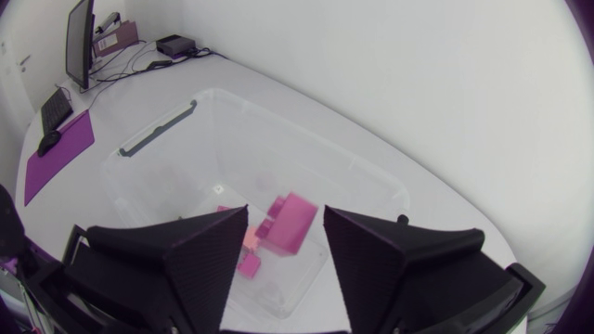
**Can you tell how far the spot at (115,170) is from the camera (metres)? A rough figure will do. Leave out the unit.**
0.18

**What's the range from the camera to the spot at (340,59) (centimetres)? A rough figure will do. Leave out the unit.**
49

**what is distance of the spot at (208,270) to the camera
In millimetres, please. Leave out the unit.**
69

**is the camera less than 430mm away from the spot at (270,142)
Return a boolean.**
true

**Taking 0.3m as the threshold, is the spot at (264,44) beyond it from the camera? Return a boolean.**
true

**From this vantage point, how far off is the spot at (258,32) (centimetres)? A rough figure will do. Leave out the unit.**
59

